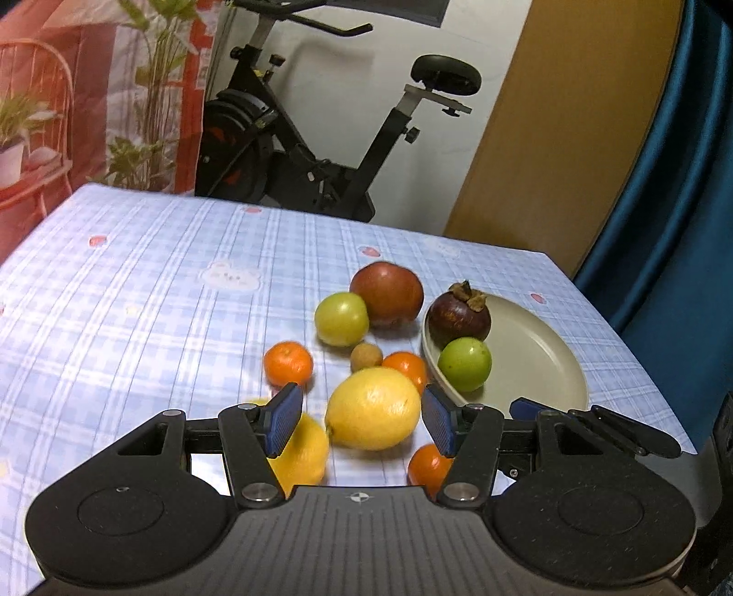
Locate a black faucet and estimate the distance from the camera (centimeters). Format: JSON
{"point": null, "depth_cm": null}

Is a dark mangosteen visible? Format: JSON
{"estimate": true}

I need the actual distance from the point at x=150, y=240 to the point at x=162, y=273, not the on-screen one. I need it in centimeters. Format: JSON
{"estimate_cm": 7.3}

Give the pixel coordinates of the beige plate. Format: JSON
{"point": [541, 366]}

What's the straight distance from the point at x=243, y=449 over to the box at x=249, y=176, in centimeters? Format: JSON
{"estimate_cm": null}

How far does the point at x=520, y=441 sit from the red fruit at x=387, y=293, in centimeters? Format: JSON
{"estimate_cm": 22.1}

